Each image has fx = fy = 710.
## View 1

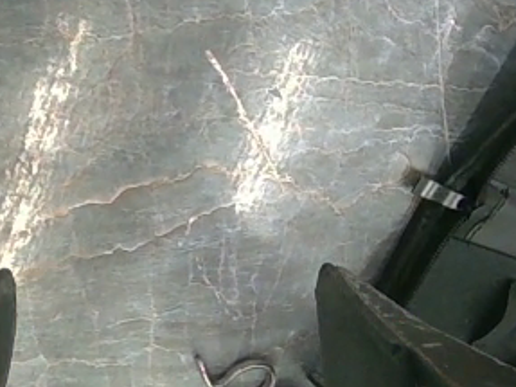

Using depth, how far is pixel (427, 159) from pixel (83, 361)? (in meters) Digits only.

0.162

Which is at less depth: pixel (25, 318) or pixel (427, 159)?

pixel (25, 318)

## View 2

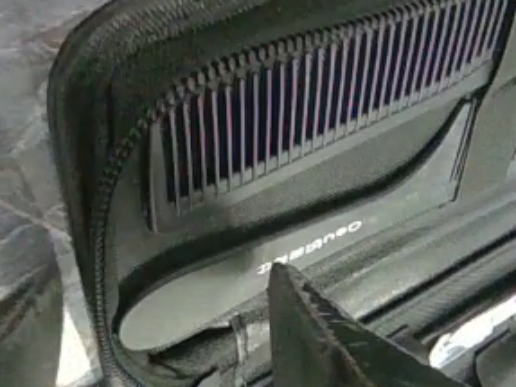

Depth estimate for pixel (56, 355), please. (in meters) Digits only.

0.134

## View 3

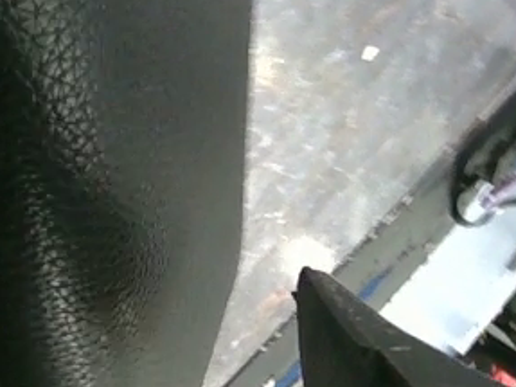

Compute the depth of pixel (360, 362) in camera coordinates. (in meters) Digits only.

0.098

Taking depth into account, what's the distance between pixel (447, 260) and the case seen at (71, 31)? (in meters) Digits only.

0.569

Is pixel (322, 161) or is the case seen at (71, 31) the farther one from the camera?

pixel (322, 161)

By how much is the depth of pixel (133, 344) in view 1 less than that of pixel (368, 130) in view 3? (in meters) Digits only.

0.077

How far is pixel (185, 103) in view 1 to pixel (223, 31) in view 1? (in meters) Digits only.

0.027

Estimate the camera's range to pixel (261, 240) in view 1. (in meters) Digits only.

0.277

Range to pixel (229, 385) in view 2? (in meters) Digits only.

0.183

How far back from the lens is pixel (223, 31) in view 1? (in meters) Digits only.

0.232

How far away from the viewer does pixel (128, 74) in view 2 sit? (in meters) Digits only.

0.112

